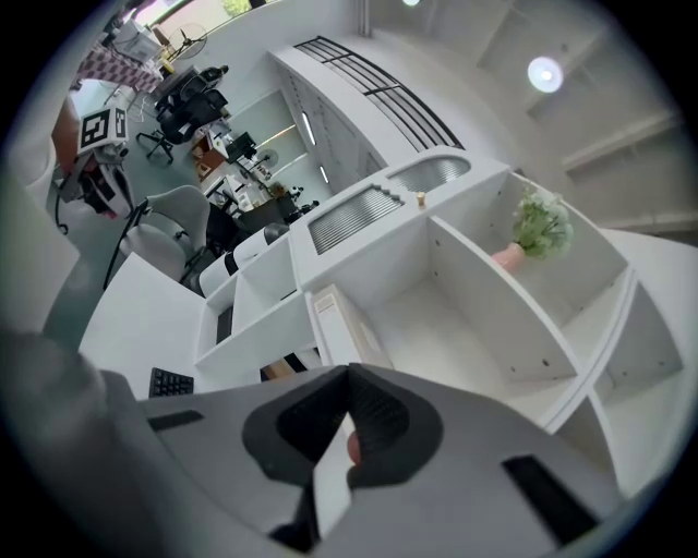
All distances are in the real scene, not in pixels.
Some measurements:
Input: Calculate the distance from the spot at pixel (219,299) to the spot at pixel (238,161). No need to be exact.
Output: 5803mm.
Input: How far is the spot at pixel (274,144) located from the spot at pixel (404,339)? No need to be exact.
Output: 7210mm.
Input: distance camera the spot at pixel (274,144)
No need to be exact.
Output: 4660mm.
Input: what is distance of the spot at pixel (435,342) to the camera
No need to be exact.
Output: 400mm.
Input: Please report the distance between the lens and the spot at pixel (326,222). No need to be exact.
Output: 456mm.
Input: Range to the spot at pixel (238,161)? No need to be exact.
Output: 3901mm.
